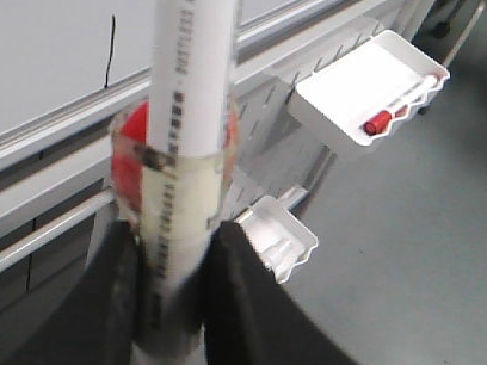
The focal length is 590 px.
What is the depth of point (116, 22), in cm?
27.6
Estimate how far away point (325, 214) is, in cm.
142.2
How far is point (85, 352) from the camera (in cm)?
7.0
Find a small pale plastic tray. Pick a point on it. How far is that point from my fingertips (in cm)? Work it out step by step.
Where the fingertips would meet: at (174, 265), depth ≈ 11.6 cm
Small pale plastic tray: at (340, 97), depth ≈ 57.8 cm
Forward = object depth − fingertip depth = 57.8 − 11.6 = 46.2 cm
Right of the fingertips ≈ 16.1 cm
Down from the fingertips ≈ -3.4 cm
Straight-line distance = √(forward² + right² + down²) = √(46.2² + 16.1² + (-3.4)²) = 49.0 cm
